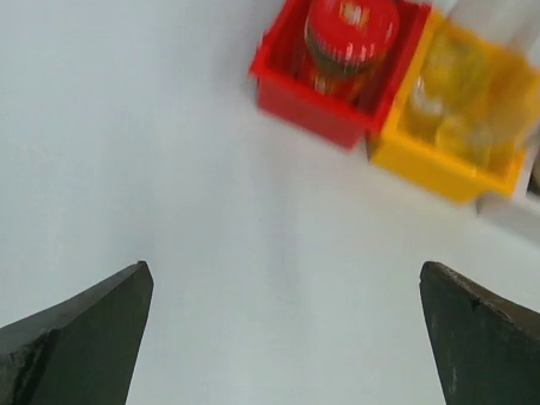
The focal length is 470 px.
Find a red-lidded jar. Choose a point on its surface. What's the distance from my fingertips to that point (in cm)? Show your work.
Where the fingertips would meet: pixel (284, 273), depth ≈ 14.9 cm
Red-lidded jar: pixel (353, 19), depth ≈ 32.8 cm
Forward = object depth - fingertip depth = 32.8 - 14.9 = 17.9 cm
Right of the fingertips ≈ 4.7 cm
Down from the fingertips ≈ -15.9 cm
Total distance = sqrt(forward^2 + right^2 + down^2) = sqrt(17.9^2 + 4.7^2 + (-15.9)^2) = 24.4 cm
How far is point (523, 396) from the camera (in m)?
0.083
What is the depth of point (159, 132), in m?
0.432
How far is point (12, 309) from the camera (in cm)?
37.7
